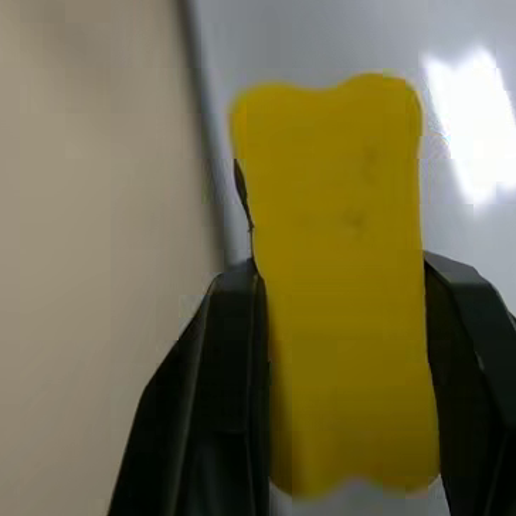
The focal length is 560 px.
> What would a ruler say the eraser at pixel (338, 271) is, lengthwise?
6.1 centimeters
> Planning a pinch grasp on the eraser at pixel (338, 271): how wide is it?
2.4 centimeters
> Give me the range from the camera to the eraser at pixel (338, 271).
8.4 centimeters
